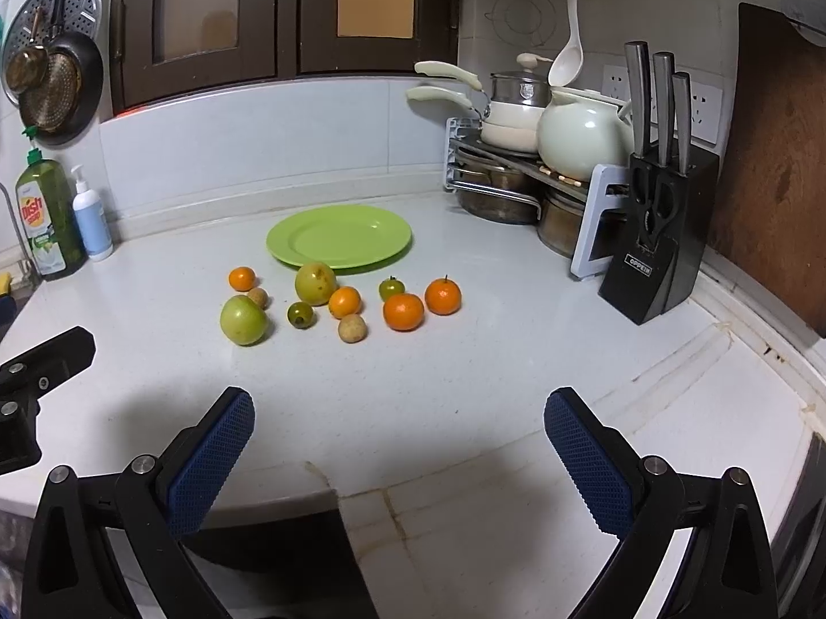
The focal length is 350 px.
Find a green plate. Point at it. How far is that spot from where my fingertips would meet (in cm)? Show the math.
Where the fingertips would meet: pixel (403, 380), depth ≈ 12.9 cm
Green plate: pixel (342, 238), depth ≈ 53.9 cm
Forward = object depth − fingertip depth = 53.9 − 12.9 = 41.0 cm
Right of the fingertips ≈ -9.1 cm
Down from the fingertips ≈ -10.7 cm
Straight-line distance = √(forward² + right² + down²) = √(41.0² + (-9.1)² + (-10.7)²) = 43.3 cm
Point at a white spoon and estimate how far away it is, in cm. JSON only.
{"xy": [567, 64], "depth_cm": 46.1}
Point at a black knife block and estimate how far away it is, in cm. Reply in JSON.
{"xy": [644, 284], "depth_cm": 35.9}
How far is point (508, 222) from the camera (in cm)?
62.2
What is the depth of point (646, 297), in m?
0.358
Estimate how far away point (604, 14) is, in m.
0.430
